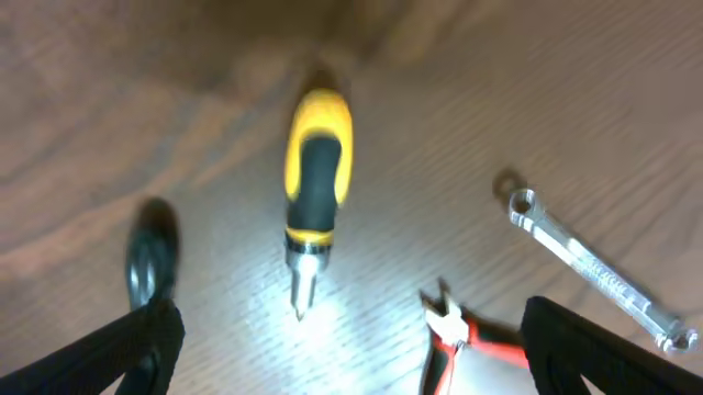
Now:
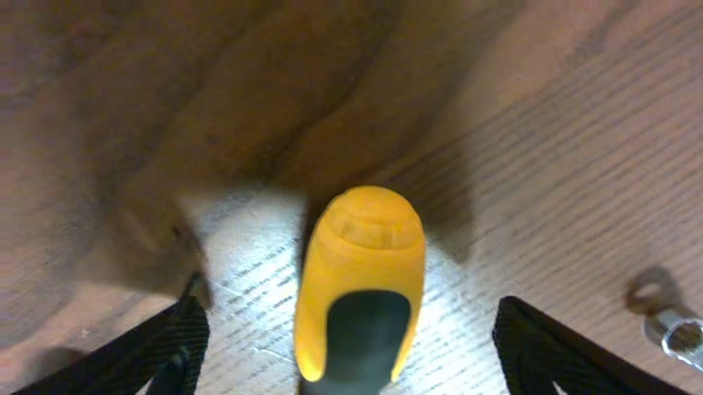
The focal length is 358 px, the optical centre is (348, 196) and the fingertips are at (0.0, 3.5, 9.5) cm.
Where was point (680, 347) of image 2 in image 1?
[520, 212]
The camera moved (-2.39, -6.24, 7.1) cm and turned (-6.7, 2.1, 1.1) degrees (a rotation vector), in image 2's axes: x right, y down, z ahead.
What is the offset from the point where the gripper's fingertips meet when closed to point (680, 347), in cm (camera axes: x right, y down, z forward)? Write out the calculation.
Same point in image 1: (520, 212)
Lens distortion: small
With the camera's turn undone = (520, 212) rotated by (6.7, -2.1, -1.1) degrees = (504, 167)
Disparity in y = 167 - 347 = -180 px
Pixels from centre = 167 - 196 = -29 px
Depth = (focal length * move down - pixels from centre * move ahead) / disparity = (358 * (-6.24) - (-29) * 7.1) / (-180) = (-2233.92 - (-205.9)) / (-180) = -2028.02 / (-180) = 11.3 cm
Right of the camera = (x - centre x) * depth / focal length = (680 - 348) * 11.3 / 358 = 10.5 cm
Down from the camera = (y - centre y) * depth / focal length = (347 - 196) * 11.3 / 358 = 4.8 cm
Offset = (right, down, depth) - fingertips = (10.5, 4.8, 11.3) - (0.0, 3.5, 9.5) = (10.5, 1.3, 1.8) cm
Between the fingers? no
